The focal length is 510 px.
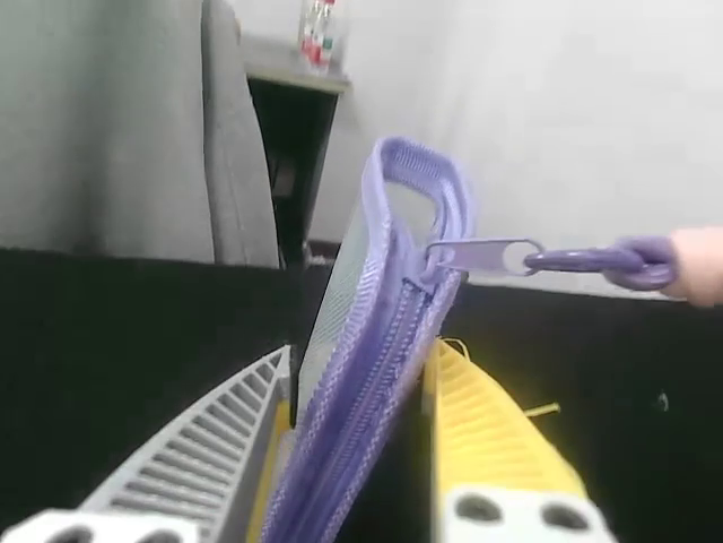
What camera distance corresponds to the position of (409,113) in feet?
5.70

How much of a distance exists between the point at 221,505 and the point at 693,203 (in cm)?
112.8

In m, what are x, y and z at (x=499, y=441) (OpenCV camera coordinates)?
(0.025, 0.031, 0.095)

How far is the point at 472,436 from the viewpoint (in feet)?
0.32

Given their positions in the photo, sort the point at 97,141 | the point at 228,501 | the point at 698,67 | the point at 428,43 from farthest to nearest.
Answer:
the point at 428,43 > the point at 698,67 > the point at 97,141 > the point at 228,501

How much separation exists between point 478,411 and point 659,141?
113.3 centimetres

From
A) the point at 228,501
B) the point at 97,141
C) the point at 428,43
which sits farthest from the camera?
the point at 428,43

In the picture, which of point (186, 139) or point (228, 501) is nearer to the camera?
point (228, 501)

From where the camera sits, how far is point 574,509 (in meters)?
0.08

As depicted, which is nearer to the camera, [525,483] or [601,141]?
[525,483]

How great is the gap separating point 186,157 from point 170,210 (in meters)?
0.06

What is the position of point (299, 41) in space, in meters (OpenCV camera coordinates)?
(-0.207, -0.773, 1.705)

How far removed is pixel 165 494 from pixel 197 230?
0.49 m

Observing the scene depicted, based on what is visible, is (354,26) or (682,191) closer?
(682,191)

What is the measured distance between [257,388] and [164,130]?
18.23 inches

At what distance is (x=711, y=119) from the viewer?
3.035 feet

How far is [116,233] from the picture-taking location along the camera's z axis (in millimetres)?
526

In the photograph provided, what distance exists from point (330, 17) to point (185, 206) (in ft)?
4.40

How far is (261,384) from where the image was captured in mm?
115

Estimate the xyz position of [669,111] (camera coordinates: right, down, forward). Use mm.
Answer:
(603, -318, 1004)

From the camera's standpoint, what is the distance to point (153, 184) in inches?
20.46

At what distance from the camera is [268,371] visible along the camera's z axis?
122 mm

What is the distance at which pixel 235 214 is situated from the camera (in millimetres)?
550
